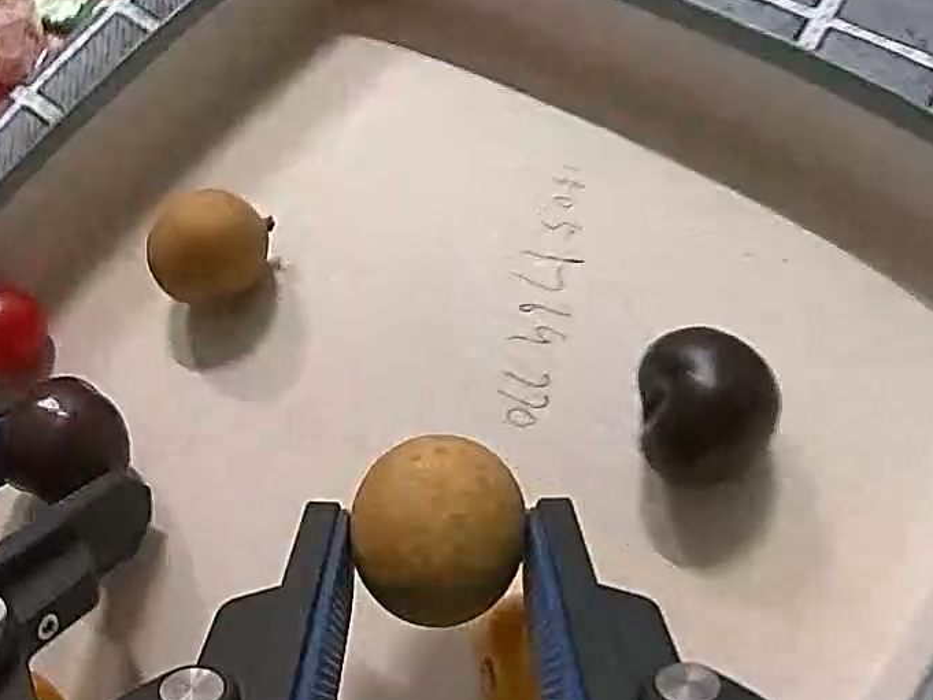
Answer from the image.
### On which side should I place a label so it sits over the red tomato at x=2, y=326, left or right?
left

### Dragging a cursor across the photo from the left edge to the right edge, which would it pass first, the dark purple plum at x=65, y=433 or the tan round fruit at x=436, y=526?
the dark purple plum

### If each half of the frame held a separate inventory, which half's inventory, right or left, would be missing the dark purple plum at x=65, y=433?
right

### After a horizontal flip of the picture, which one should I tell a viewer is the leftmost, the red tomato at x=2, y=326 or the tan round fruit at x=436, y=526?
the tan round fruit

